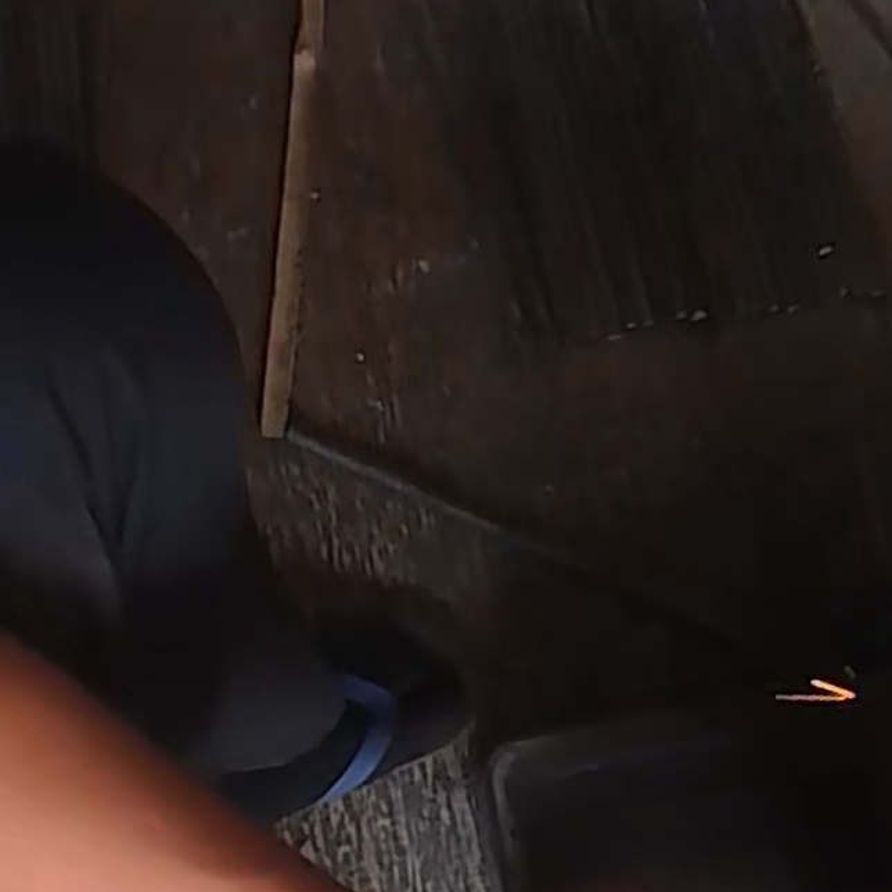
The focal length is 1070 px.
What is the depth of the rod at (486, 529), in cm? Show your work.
Opposite edges: (285, 430), (743, 650)
Actual size ~ 34.5 cm
Size in the image = sqrt((743 - 285)**2 + (650 - 430)**2) = 508 px
Depth = focal length * actual size / size in the image = 1070 * 34.5 / 508 = 72.7 cm
